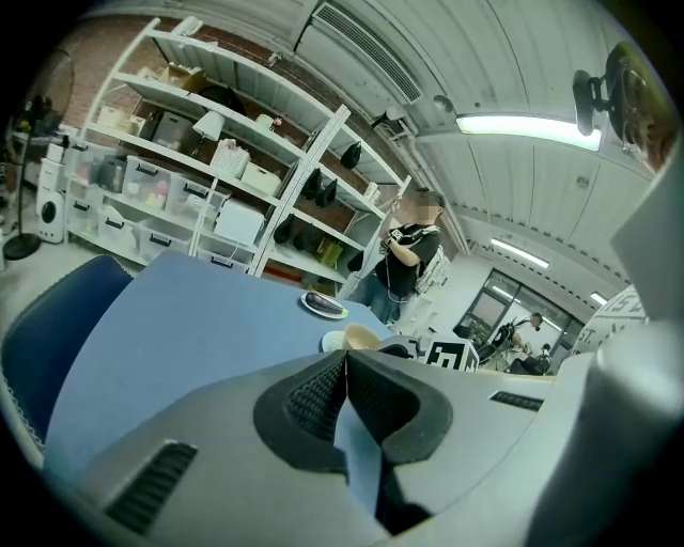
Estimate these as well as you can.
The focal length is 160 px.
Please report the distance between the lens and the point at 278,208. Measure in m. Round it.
Approximately 1.2 meters
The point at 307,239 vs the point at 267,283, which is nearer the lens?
The point at 267,283
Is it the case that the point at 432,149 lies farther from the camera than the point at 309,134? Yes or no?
Yes
